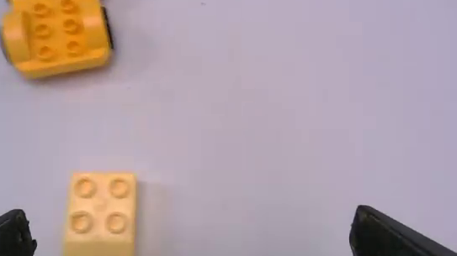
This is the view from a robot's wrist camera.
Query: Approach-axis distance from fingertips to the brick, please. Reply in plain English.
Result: Only counting the approach direction, the brick is forward of the fingertip plane by 39 mm.
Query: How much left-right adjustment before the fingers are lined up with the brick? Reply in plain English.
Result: I need to move sideways to line up with the brick, and the move is 41 mm left.
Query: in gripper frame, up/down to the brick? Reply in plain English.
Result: In the eye-in-hand camera, the up/down gap between the gripper's aim and the brick is 42 mm down.
